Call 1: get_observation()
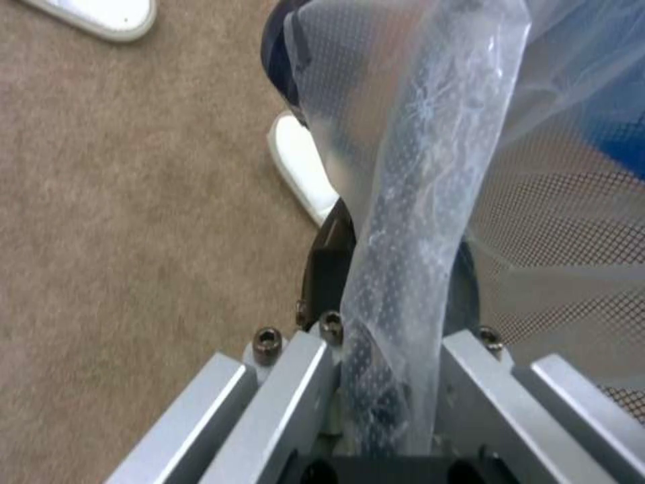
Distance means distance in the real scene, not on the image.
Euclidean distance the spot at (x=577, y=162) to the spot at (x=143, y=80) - 480mm.
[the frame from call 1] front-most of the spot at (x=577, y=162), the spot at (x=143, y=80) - The spot at (x=577, y=162).
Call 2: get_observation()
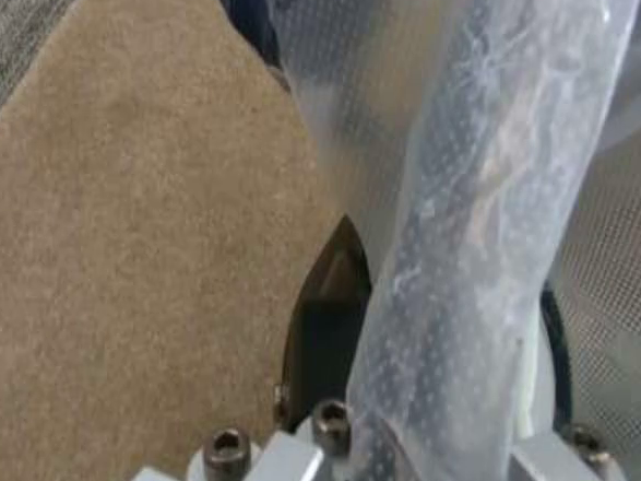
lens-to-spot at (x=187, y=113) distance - 469mm.
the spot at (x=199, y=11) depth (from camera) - 509mm.
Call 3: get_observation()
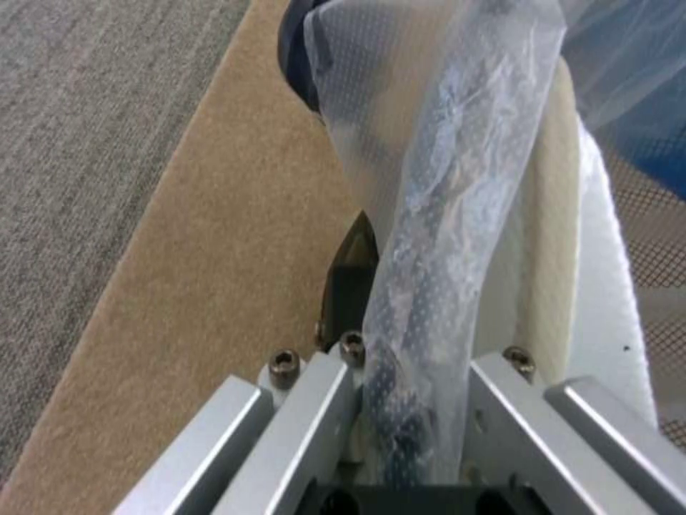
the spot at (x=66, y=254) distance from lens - 385mm.
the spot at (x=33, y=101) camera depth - 434mm.
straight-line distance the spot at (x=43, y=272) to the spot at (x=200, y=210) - 169mm.
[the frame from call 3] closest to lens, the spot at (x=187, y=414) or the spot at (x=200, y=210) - The spot at (x=187, y=414).
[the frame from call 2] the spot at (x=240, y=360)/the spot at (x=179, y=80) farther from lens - The spot at (x=179, y=80).
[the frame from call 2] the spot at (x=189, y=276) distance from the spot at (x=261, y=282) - 59mm.
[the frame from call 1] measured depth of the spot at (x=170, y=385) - 357mm.
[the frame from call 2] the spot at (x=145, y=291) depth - 404mm.
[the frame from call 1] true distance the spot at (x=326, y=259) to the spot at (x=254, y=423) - 67mm.
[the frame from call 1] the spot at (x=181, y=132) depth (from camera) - 435mm.
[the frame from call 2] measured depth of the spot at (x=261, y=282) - 442mm.
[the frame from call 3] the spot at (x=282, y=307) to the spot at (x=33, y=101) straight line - 372mm.
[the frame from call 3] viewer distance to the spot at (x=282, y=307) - 415mm.
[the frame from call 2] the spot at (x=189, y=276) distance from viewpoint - 421mm.
